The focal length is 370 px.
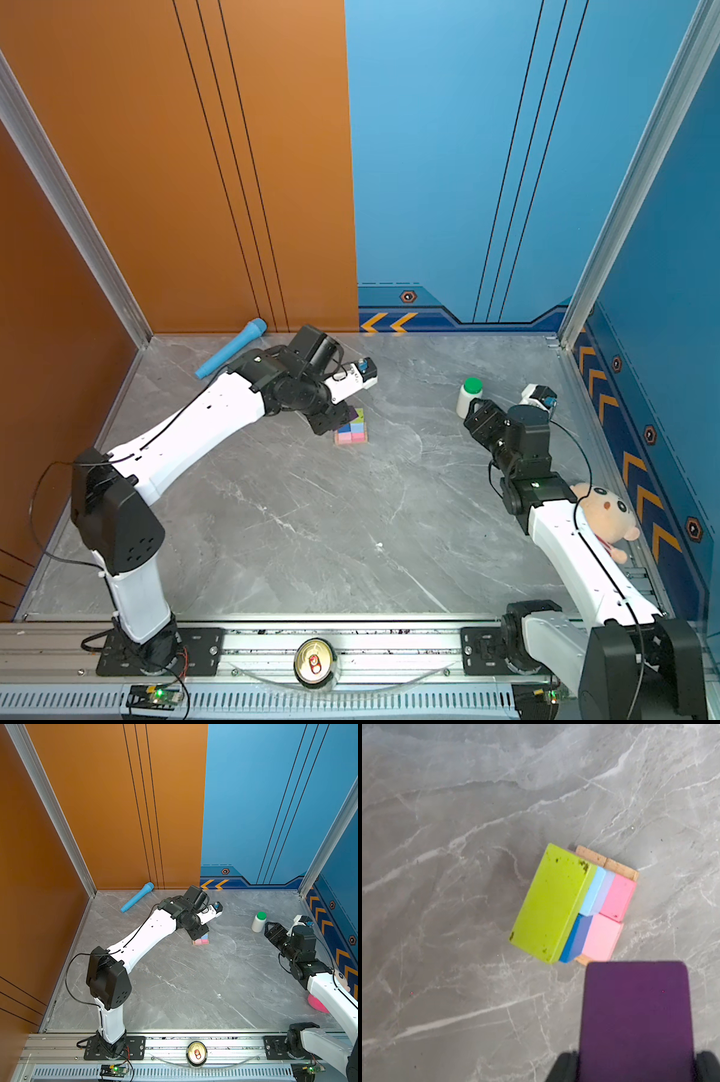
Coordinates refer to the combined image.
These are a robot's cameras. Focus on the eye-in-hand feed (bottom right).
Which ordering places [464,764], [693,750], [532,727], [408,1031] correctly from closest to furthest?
1. [693,750]
2. [532,727]
3. [464,764]
4. [408,1031]

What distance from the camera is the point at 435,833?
0.340 m

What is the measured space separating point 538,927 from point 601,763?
139 mm

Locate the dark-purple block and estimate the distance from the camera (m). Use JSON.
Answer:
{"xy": [637, 1014], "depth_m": 0.096}

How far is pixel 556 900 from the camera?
0.220 m

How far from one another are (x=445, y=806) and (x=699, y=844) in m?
0.214

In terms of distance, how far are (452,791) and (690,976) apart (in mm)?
241

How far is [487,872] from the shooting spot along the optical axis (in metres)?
0.322

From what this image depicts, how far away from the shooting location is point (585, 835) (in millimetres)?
289

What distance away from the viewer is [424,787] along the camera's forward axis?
0.344m

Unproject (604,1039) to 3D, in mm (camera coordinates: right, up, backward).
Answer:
(17, -32, -96)

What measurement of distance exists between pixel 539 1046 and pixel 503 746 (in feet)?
0.749

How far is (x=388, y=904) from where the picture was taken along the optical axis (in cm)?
35.7

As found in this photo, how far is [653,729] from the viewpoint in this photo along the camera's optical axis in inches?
10.48

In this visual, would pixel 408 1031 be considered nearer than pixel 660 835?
No

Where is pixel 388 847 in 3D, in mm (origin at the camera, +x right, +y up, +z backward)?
(-123, 47, -357)

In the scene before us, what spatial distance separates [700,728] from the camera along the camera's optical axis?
252 mm

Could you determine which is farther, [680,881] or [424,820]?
[424,820]
